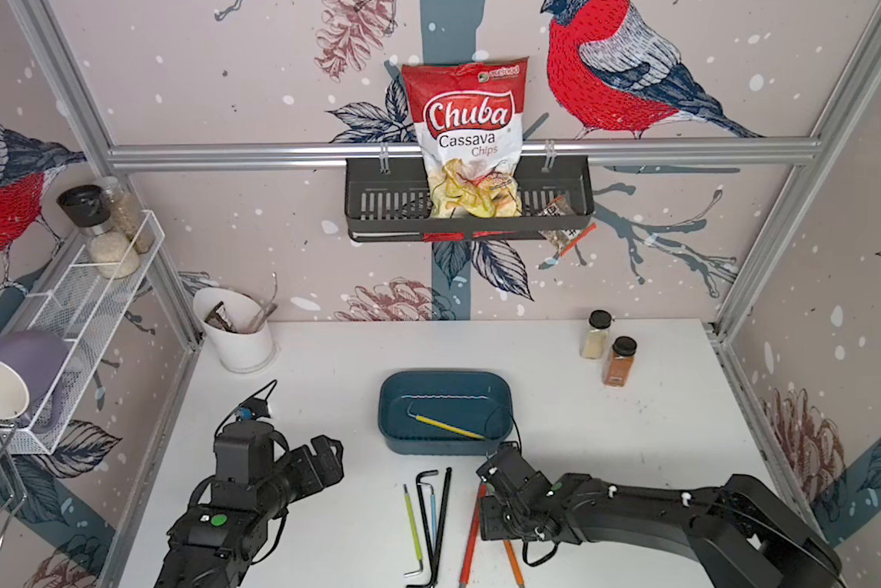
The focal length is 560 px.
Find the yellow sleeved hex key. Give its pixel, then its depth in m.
(407, 405), 1.092 m
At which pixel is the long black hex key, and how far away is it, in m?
(448, 472), 1.002 m
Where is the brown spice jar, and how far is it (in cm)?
(617, 373), 110.1 cm
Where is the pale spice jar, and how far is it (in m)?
(595, 345), 1.159 m
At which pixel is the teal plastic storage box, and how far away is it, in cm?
(431, 412), 111.2 cm
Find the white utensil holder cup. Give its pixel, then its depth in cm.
(243, 342), 112.2 cm
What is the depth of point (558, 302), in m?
1.247
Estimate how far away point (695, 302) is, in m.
1.237
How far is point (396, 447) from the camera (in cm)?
103.8
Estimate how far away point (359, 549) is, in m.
0.922
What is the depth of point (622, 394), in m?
1.121
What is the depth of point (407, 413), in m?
1.087
